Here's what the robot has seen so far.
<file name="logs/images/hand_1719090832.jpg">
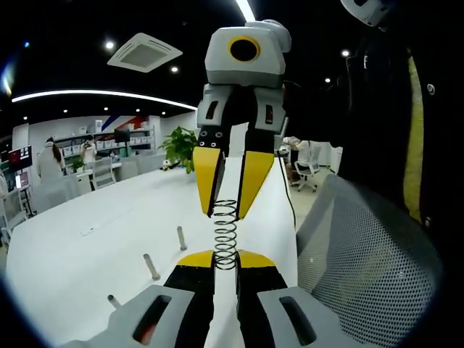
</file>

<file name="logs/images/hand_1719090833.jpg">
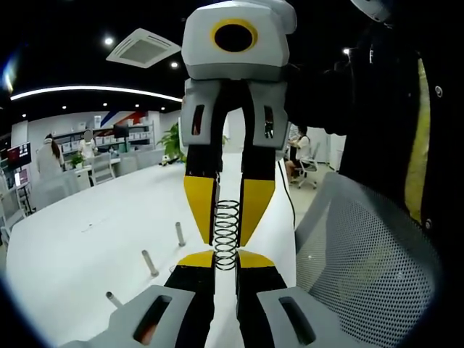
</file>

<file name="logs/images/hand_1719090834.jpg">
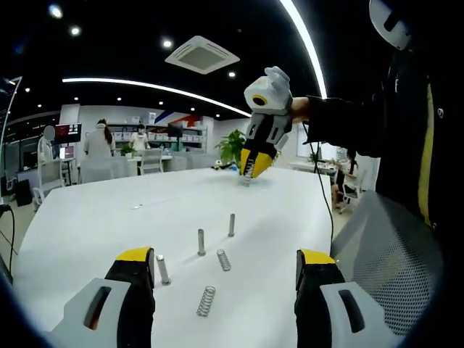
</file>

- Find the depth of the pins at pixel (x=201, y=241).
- about 27.5 cm
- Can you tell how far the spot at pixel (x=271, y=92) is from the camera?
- about 21.4 cm
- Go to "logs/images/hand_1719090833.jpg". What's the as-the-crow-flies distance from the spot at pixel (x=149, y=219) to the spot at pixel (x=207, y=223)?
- about 40.7 cm
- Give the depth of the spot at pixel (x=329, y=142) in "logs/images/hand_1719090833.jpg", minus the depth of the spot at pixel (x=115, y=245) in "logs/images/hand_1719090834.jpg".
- 402.2 cm
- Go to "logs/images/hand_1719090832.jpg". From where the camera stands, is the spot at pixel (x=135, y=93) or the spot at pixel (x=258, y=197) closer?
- the spot at pixel (x=258, y=197)
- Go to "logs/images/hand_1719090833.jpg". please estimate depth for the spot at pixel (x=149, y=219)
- about 41.9 cm
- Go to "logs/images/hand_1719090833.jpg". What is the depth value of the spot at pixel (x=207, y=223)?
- about 9.8 cm
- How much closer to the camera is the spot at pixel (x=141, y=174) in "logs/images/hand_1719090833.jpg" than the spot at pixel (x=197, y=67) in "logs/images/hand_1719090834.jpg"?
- 121.2 cm
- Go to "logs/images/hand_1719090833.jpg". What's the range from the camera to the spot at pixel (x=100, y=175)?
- about 222.0 cm
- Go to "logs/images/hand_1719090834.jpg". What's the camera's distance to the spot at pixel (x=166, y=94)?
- about 465.3 cm
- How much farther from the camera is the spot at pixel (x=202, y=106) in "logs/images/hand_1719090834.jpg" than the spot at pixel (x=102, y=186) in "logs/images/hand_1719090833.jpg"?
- 515.9 cm
